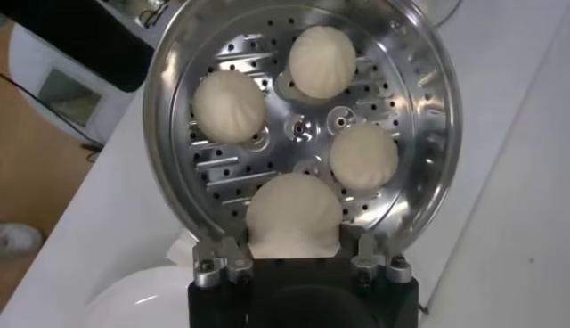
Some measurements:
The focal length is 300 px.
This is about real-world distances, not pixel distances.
1. Quick check: how far is the point at (549,92) from the point at (95,214)?
82.3 cm.
2. Pick the nearer of the point at (313,161) and the point at (118,156).
The point at (313,161).
3. how far between the point at (118,156) and the point at (308,118)
31.5 cm.
4. Of the point at (549,92) and the point at (95,214), which one is farther from the camera?
The point at (549,92).
